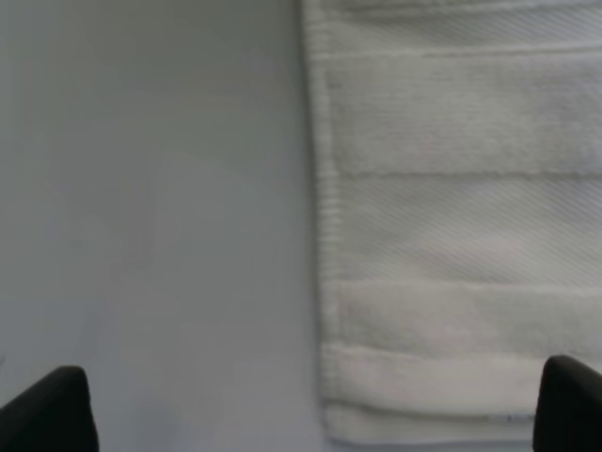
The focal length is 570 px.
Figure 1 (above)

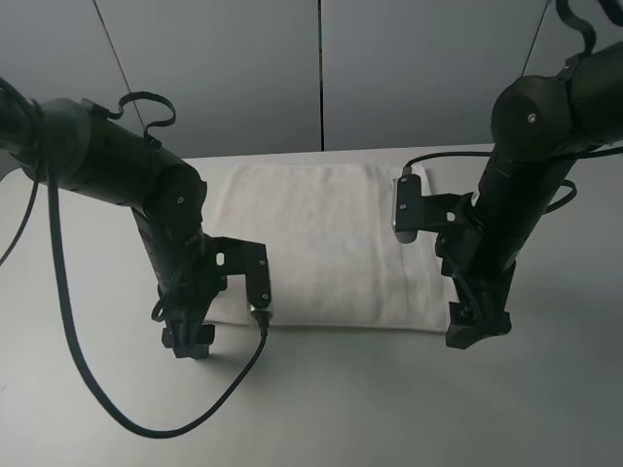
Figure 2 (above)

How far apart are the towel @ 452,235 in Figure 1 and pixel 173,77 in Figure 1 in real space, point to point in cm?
8.3
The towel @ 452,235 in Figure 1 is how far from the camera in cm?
15.2
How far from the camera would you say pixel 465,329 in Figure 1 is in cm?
15.7
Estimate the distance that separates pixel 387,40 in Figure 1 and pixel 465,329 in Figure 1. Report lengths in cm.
7.9
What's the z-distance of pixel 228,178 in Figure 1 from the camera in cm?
15.3
